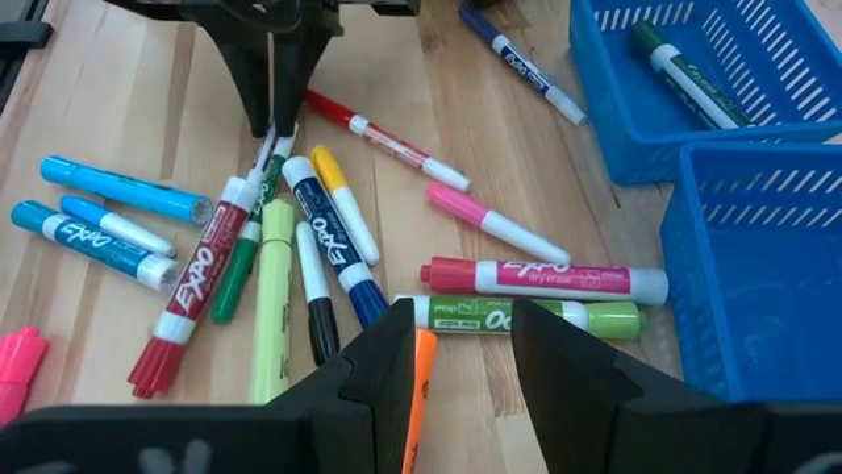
L/R offset from the jaws to the blue perforated plastic basket located at <755, 41>:
Right by 190 millimeters.
planar fingertip move to the blue marker located at <480, 25>:
Right by 30 millimeters, up by 93 millimeters.
Vertical direction from the gripper's centerline to the blue perforated plastic basket located at <755, 41> in wrist view:
Up.
forward reach from the gripper tips to the blue marker located at <480, 25>:
251 millimeters.
